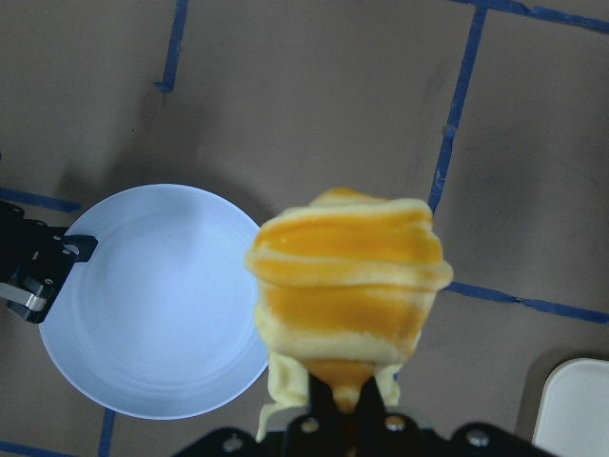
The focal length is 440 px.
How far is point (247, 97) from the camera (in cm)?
37.3
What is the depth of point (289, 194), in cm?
38.1
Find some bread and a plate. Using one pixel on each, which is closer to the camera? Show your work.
Bread: at (348, 285), depth ~ 13.0 cm
Plate: at (162, 304), depth ~ 39.3 cm
Compare the depths: 13.0 < 39.3
Closer to the camera: bread
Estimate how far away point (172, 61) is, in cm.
37.0
